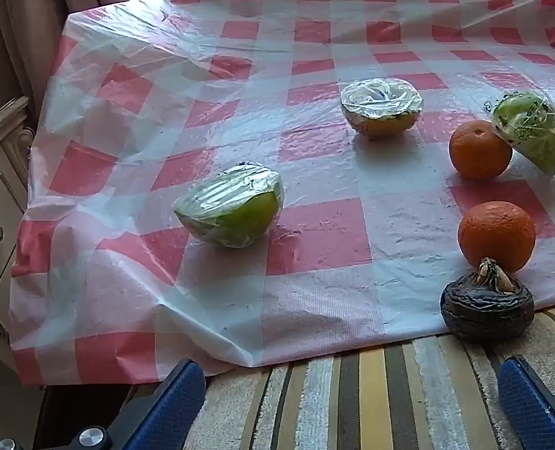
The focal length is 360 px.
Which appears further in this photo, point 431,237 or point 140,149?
point 140,149

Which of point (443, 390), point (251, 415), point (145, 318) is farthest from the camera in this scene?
point (145, 318)

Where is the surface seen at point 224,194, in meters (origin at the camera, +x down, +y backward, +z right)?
(-0.017, -0.197, -0.030)

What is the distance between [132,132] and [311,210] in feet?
0.782

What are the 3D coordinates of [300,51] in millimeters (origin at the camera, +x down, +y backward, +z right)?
(-262, -494, 24)

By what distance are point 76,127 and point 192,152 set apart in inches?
5.21

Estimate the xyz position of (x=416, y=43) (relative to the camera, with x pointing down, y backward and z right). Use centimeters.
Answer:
(-29.3, -48.2, 20.1)

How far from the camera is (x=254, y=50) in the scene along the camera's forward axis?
1.612ft

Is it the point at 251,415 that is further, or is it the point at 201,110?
the point at 201,110

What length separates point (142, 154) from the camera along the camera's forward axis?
34.8 cm

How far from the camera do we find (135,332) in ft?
0.505

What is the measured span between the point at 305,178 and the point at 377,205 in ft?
0.199

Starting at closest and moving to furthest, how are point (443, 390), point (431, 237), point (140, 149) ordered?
point (443, 390)
point (431, 237)
point (140, 149)

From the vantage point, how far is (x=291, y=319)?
162mm

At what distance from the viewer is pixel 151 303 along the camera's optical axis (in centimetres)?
16.1

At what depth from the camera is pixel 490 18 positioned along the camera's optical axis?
1.553 feet

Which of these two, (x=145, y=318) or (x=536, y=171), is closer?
(x=145, y=318)

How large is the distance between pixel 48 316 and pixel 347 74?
0.393m

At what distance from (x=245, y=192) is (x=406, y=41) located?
1.515 ft

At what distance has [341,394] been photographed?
0.410 ft

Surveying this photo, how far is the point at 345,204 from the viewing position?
8.61 inches

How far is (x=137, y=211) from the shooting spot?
0.910 ft

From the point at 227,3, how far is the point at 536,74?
49.6 centimetres
